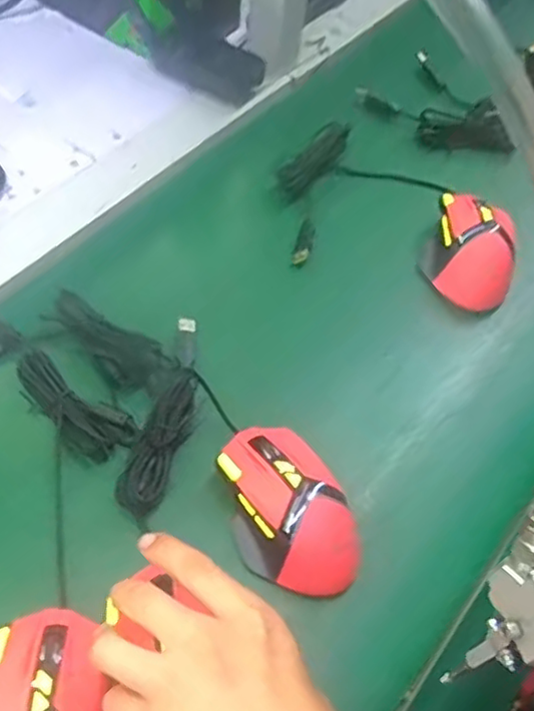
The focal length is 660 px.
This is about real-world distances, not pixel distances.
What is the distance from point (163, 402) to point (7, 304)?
14.6cm

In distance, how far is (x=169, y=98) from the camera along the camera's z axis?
69.8 centimetres

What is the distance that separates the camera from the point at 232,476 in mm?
405

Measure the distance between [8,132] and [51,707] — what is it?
530 mm

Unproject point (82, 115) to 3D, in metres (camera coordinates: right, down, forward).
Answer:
(-0.175, -0.211, 0.685)

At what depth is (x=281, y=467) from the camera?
40.8 centimetres

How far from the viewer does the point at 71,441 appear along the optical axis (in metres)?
0.438

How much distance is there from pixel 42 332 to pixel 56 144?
0.238m

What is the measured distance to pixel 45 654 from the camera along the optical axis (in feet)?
1.063

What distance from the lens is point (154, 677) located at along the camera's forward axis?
0.270 meters

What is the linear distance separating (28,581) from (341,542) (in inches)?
9.96

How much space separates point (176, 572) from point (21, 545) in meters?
0.223

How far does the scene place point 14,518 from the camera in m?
0.485

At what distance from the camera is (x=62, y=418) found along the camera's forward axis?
17.41 inches

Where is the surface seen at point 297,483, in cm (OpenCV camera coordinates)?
(1.8, 8.3, 39.8)

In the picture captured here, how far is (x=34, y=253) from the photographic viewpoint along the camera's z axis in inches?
22.13

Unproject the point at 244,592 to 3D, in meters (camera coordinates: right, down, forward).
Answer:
(-0.011, 0.118, 0.303)
